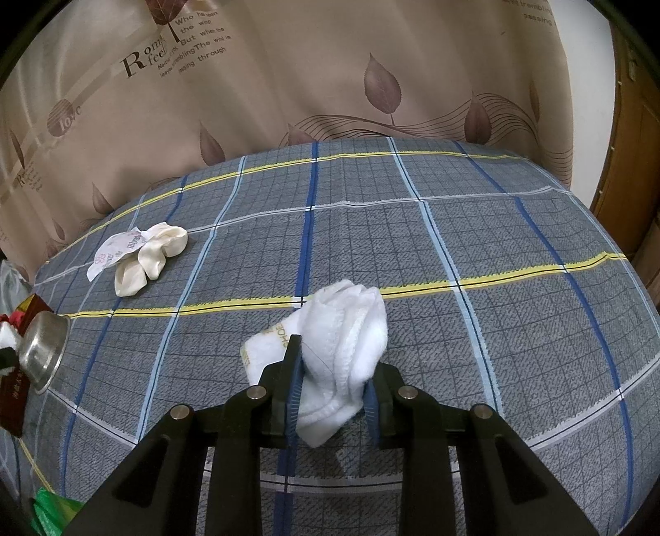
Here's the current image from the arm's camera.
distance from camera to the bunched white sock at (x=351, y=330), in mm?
Measured from the camera, the bunched white sock at (x=351, y=330) is 95 mm away.

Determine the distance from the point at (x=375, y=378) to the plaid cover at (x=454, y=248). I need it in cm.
The 3D distance between the point at (x=375, y=378) and the plaid cover at (x=454, y=248) comes to 13.1 cm.

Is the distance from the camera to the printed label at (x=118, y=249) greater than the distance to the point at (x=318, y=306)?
yes

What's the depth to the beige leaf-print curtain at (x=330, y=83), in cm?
From where the picture was taken, the beige leaf-print curtain at (x=330, y=83) is about 26.7 cm away.

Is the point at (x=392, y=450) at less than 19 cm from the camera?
yes

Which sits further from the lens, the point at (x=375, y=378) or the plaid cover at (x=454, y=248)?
Between the plaid cover at (x=454, y=248) and the point at (x=375, y=378), the more distant from the lens is the plaid cover at (x=454, y=248).

